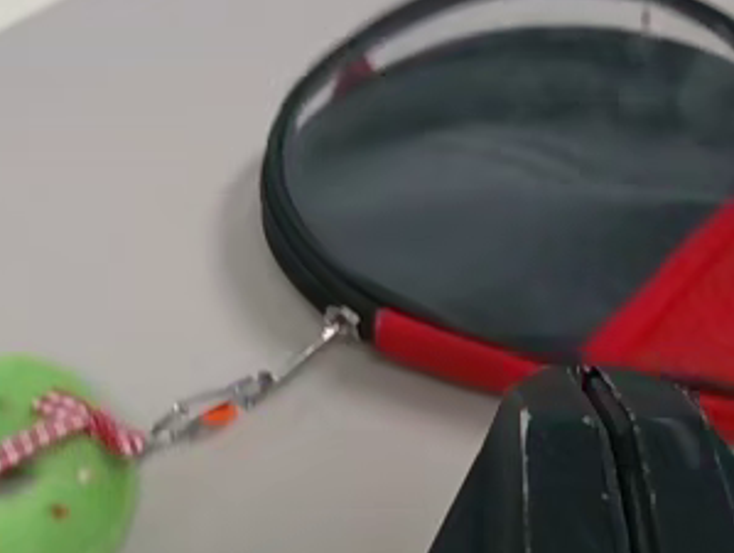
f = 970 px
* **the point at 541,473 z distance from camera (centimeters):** 7
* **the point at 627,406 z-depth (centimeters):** 8
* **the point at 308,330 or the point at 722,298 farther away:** point at 308,330
